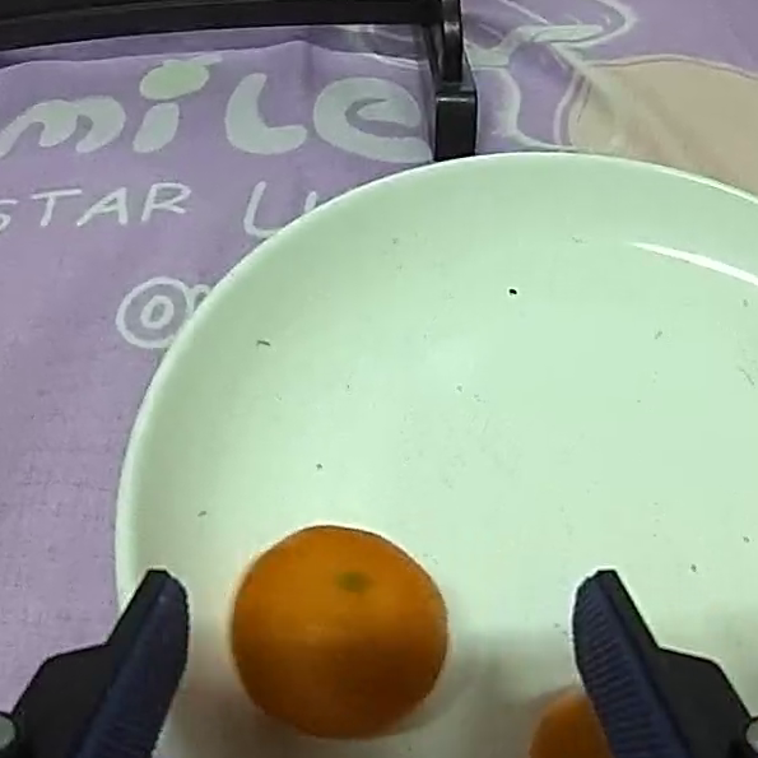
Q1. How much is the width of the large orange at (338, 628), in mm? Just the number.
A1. 42

